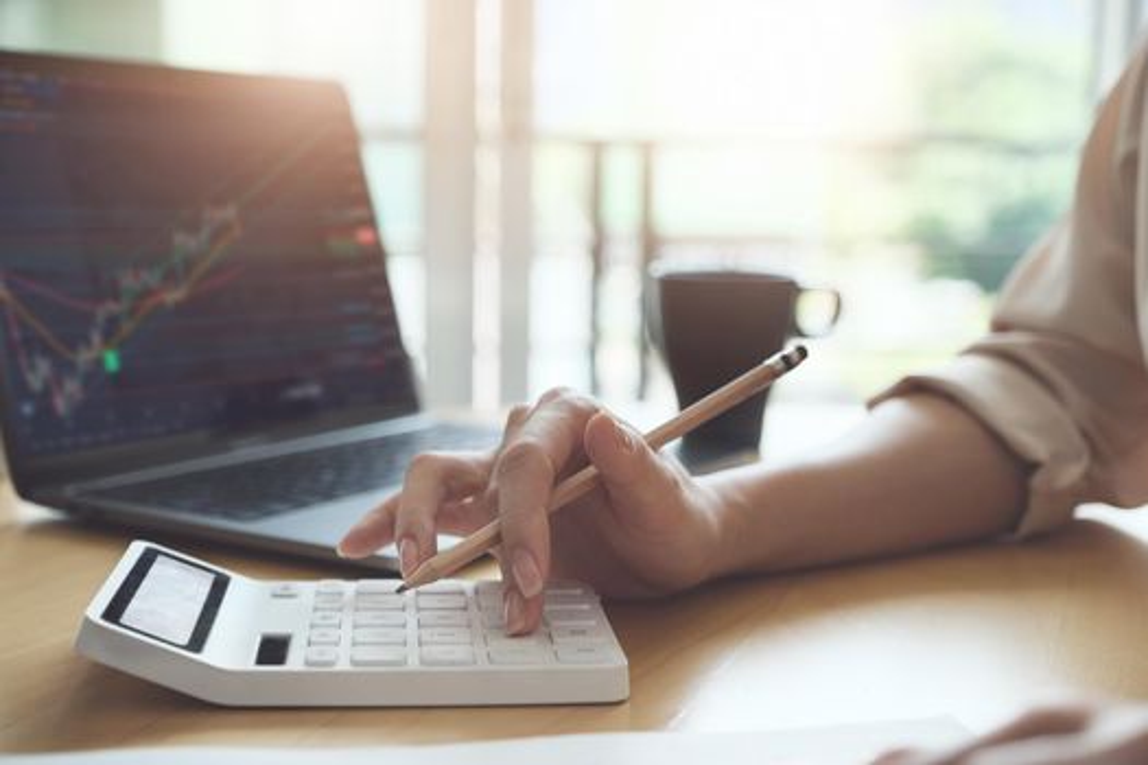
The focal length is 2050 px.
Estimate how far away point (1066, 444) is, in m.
0.87
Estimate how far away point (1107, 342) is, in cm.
90.3
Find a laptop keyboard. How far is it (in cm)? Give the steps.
Pixel: (296, 477)
Endpoints: (90, 495), (493, 438)
Apparent size = sqrt((493 - 90)^2 + (495 - 438)^2) = 407 px
True size ≈ 17.4 cm
Distance = focal length * true size / apparent size = 2050 * 17.4 / 407 = 87.6 cm
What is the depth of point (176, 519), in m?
0.80
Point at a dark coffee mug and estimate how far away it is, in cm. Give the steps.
Pixel: (724, 346)
Endpoints: (703, 468), (733, 272)
Apparent size = sqrt((733 - 703)^2 + (468 - 272)^2) = 198 px
True size ≈ 9.3 cm
Distance = focal length * true size / apparent size = 2050 * 9.3 / 198 = 96.3 cm
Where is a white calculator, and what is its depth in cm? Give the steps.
Pixel: (344, 639)
Endpoints: (86, 621), (624, 661)
Apparent size = sqrt((624 - 86)^2 + (661 - 621)^2) = 539 px
True size ≈ 17.2 cm
Distance = focal length * true size / apparent size = 2050 * 17.2 / 539 = 65.4 cm
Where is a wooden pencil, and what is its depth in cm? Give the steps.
Pixel: (587, 473)
Endpoints: (399, 591), (805, 350)
Apparent size = sqrt((805 - 399)^2 + (591 - 350)^2) = 472 px
True size ≈ 16.8 cm
Distance = focal length * true size / apparent size = 2050 * 16.8 / 472 = 73.0 cm
